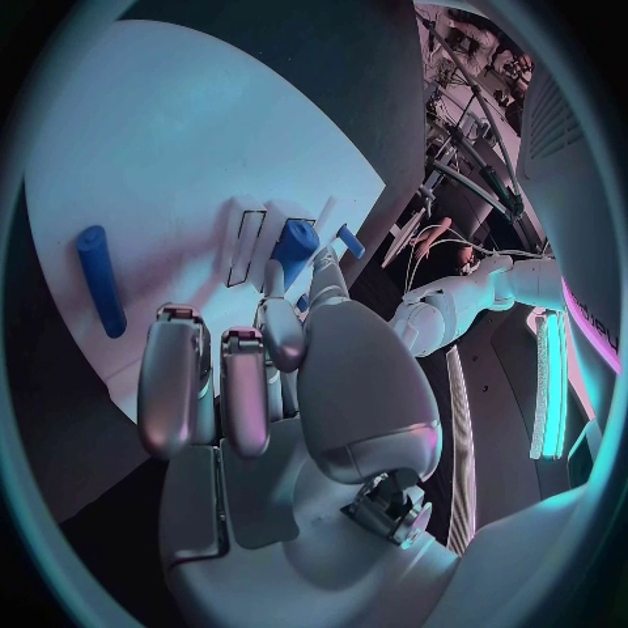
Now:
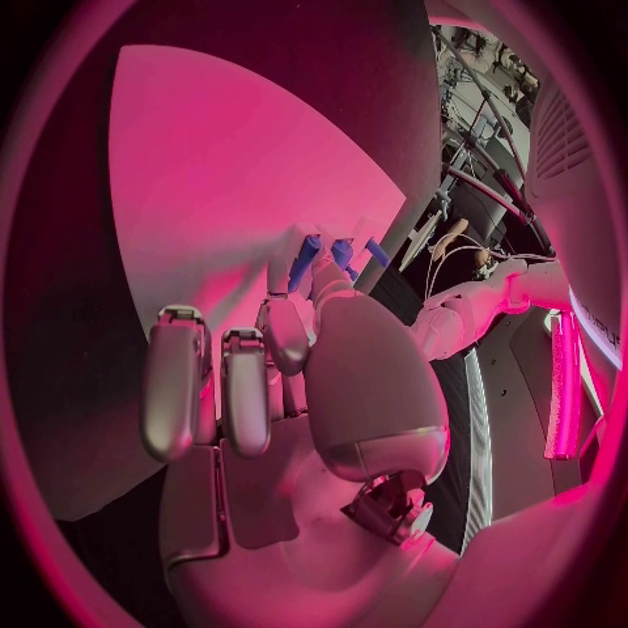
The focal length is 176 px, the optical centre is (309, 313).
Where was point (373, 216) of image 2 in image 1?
[346, 200]
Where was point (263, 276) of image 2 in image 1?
[204, 262]
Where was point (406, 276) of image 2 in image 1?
[388, 272]
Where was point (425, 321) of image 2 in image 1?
[404, 316]
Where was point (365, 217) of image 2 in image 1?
[335, 200]
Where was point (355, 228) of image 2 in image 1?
[323, 210]
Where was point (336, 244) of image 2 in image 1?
[292, 223]
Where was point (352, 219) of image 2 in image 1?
[318, 199]
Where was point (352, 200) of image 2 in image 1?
[316, 176]
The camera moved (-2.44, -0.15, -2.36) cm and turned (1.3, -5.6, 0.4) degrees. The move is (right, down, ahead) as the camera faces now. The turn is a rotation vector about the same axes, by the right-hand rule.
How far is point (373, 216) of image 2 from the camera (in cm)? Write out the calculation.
Same point in image 1: (346, 200)
Lens distortion: too large to triangulate
Depth ~ 21.9 cm
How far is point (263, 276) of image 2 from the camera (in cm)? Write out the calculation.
Same point in image 1: (204, 262)
Lens distortion: too large to triangulate
Depth ~ 13.6 cm
